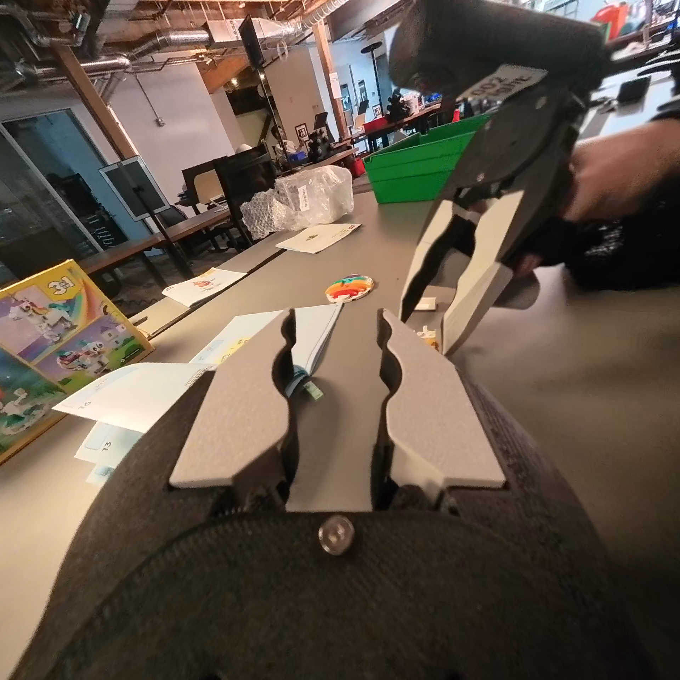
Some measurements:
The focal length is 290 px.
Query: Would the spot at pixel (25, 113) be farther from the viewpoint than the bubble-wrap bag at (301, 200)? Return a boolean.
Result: true
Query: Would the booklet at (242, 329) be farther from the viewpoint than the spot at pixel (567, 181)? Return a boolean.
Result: true
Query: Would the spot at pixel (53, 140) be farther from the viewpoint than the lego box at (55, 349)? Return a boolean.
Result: true
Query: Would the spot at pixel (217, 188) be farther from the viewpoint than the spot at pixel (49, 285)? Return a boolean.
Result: true
